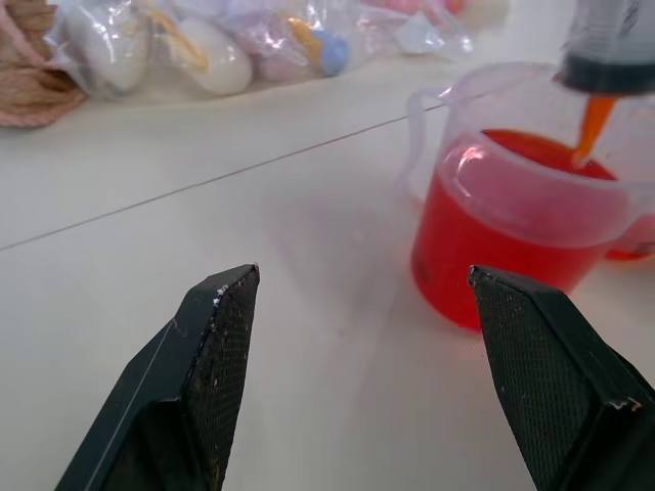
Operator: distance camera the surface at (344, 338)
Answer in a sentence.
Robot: I'd estimate 20.1 cm.
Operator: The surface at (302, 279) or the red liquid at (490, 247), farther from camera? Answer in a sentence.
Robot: I'd go with the surface at (302, 279).
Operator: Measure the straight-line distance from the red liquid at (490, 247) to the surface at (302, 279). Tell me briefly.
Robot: 10.2 cm
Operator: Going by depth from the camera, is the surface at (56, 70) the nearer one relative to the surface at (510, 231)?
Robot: No
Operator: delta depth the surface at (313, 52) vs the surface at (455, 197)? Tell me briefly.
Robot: Approximately 20.0 cm.
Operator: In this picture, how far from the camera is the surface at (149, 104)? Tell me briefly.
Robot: Approximately 35.0 cm.
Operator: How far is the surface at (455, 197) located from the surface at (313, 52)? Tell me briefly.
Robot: 26.4 cm
